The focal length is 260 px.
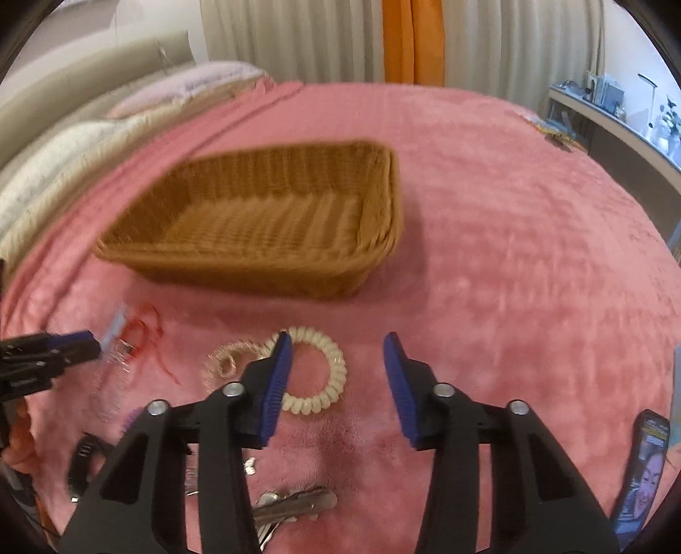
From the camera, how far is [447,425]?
0.062 meters

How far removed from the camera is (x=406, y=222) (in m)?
0.241

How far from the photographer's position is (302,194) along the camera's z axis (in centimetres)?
28.0

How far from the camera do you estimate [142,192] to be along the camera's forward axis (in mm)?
237

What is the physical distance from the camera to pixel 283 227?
241mm

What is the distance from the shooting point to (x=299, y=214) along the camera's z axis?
256 millimetres

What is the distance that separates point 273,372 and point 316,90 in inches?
45.45

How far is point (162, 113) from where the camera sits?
0.542m

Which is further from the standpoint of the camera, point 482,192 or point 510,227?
point 482,192

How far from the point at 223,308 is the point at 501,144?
548mm

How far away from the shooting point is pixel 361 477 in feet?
0.359

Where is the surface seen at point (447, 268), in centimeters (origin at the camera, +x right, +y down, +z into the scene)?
(8.7, -0.7, 20.0)

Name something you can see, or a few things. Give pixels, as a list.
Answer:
- black band [85,460]
- cream spiral tie [319,383]
- clear gold-charm bracelet [227,362]
- phone [642,464]
- silver hair clip [294,509]

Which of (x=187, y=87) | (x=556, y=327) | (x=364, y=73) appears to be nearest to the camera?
(x=556, y=327)

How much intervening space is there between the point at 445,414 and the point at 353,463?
0.080 meters

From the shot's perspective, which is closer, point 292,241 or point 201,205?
point 292,241

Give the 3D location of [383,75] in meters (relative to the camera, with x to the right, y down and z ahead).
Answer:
(0.299, -1.384, 1.395)

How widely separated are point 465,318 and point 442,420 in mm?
118
